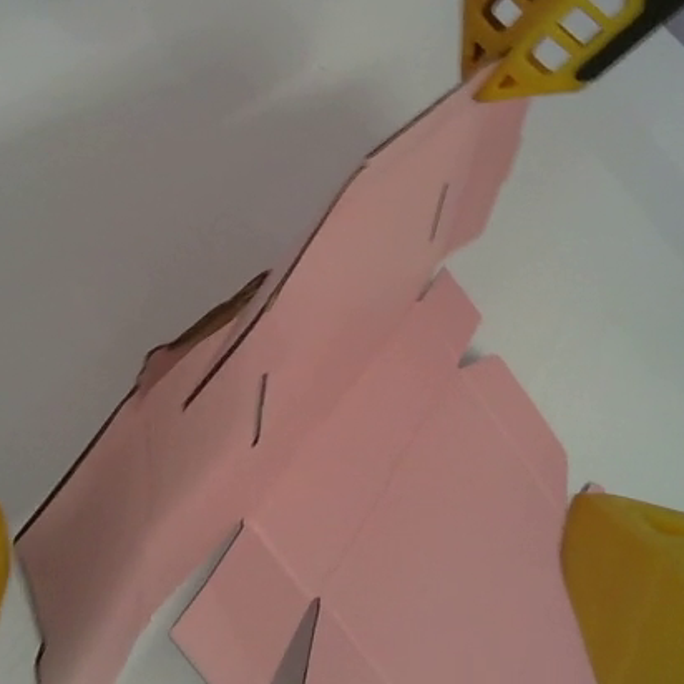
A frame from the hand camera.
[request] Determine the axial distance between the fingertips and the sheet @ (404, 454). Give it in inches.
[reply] ~7.0 in
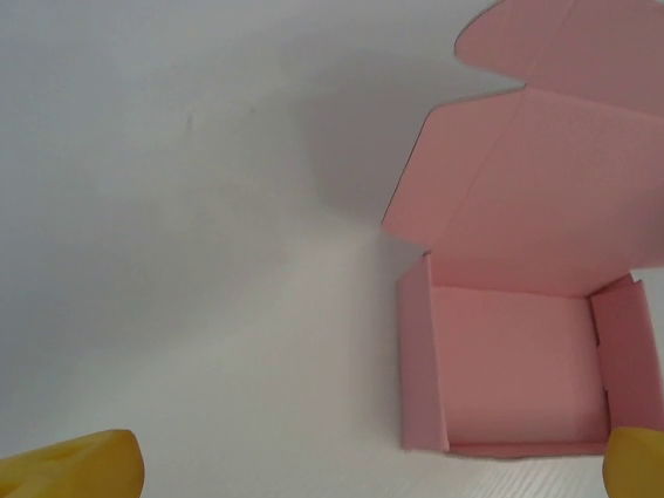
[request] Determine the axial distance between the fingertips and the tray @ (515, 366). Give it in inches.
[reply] ~6.9 in
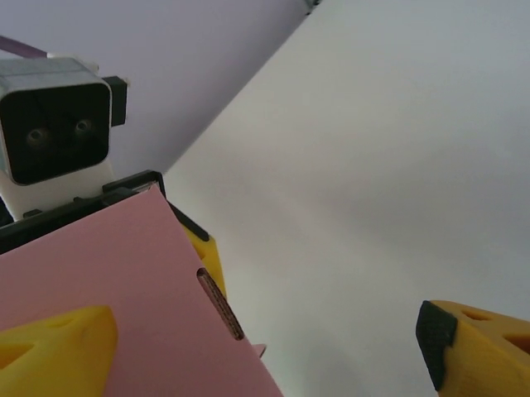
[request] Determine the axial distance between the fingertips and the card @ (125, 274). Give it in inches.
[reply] ~0.4 in
